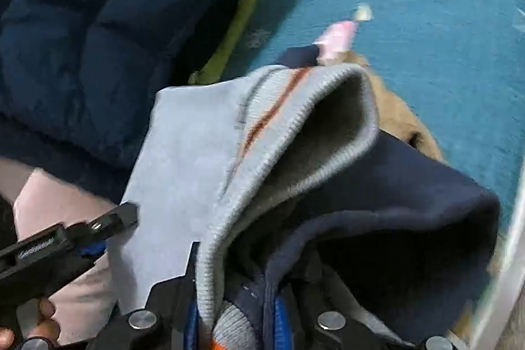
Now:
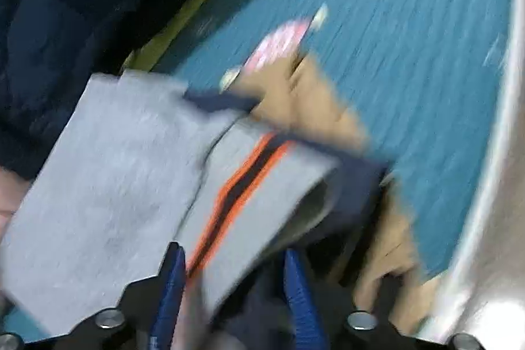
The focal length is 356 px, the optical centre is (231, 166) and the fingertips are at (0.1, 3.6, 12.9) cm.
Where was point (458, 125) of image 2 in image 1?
[500, 98]
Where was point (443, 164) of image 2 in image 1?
[490, 139]
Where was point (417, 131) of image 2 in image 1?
[465, 109]
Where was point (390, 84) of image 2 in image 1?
[435, 67]
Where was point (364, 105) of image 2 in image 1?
[415, 92]
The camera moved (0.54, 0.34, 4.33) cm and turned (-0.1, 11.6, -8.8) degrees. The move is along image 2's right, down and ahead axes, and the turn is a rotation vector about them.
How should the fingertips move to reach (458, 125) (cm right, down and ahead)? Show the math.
Match in image 1: (500, 98)
Lens distortion: too large to triangulate
Estimated depth: about 25.4 cm
Right of the camera: about 19.2 cm
Down from the camera: about -3.5 cm
From the fingertips = (right, down, depth) - fingertips = (19.2, -3.5, 25.4) - (0.1, 3.6, 12.9) = (19.1, -7.1, 12.5) cm
Between the fingers? no
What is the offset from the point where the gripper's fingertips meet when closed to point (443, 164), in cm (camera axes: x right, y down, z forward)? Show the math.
Match in image 1: (490, 139)
Lens distortion: too large to triangulate
Estimated depth: about 24.9 cm
Right of the camera: about 17.0 cm
Down from the camera: about -0.2 cm
From the fingertips = (right, down, depth) - fingertips = (17.0, -0.2, 24.9) - (0.1, 3.6, 12.9) = (16.9, -3.8, 12.0) cm
Between the fingers? no
